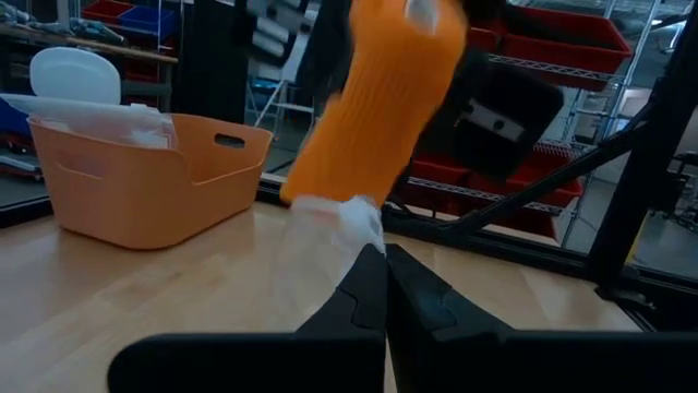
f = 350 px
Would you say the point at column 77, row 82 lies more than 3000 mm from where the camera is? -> no
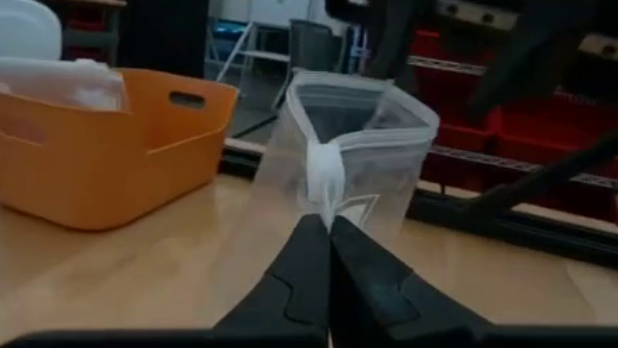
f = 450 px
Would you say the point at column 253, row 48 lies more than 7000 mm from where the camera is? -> no
